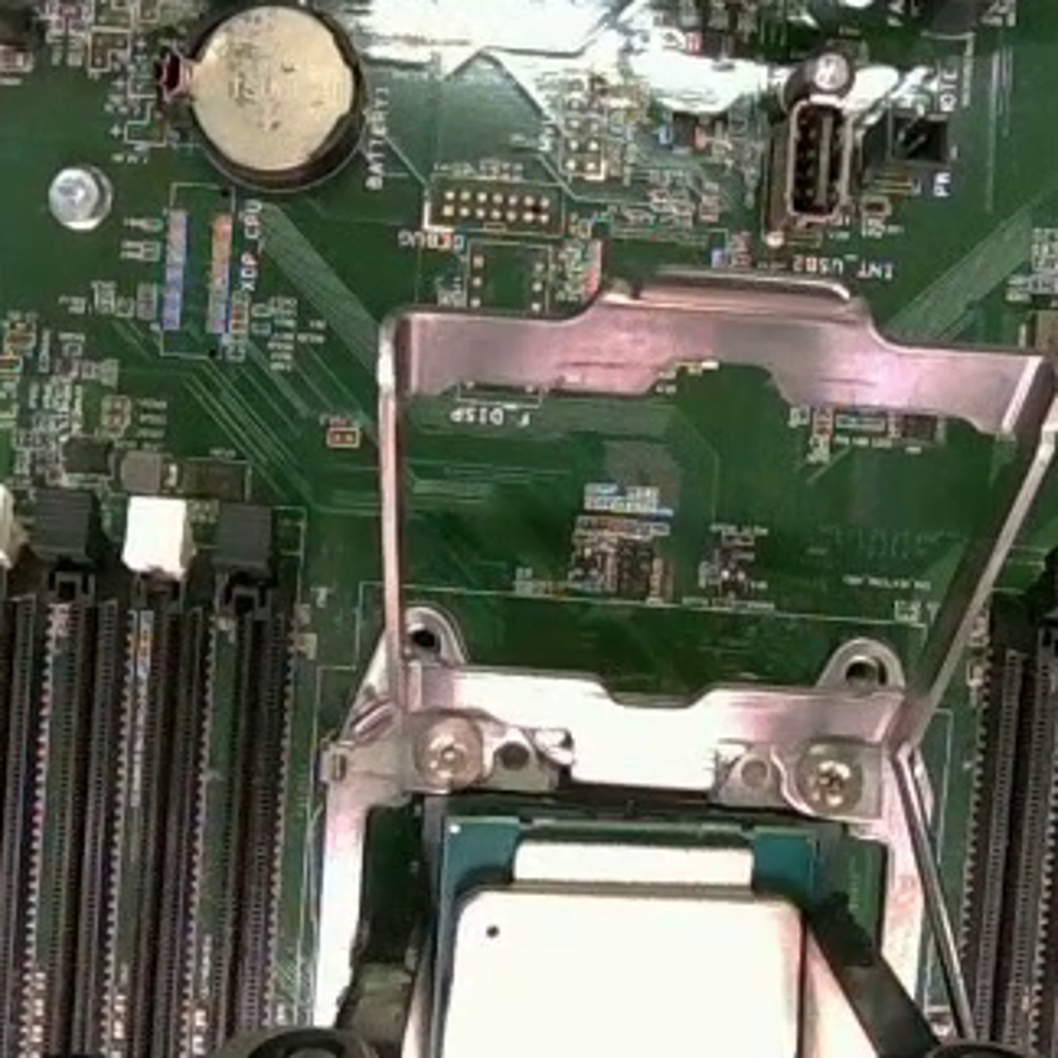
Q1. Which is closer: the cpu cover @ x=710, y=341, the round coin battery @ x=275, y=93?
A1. the cpu cover

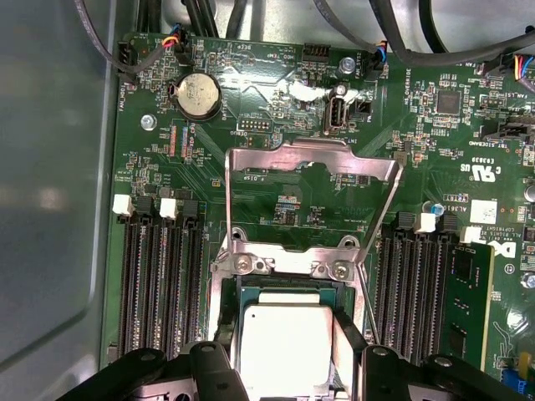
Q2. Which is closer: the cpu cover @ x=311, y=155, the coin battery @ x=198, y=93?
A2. the cpu cover

